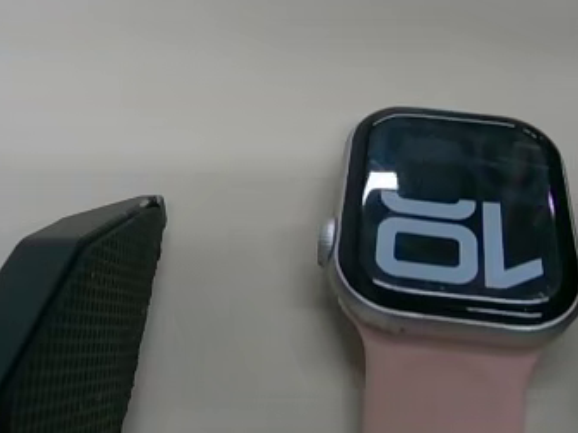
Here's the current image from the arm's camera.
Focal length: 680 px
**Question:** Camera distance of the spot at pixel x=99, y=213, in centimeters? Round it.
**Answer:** 9 cm

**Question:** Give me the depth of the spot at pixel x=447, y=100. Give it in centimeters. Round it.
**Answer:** 12 cm

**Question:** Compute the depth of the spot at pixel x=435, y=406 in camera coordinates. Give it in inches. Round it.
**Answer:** 3 in

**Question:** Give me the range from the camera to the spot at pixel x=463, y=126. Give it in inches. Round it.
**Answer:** 4 in

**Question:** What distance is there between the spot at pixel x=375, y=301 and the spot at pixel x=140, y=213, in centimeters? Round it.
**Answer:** 3 cm

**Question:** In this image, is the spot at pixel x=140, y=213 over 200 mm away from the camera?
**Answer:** No

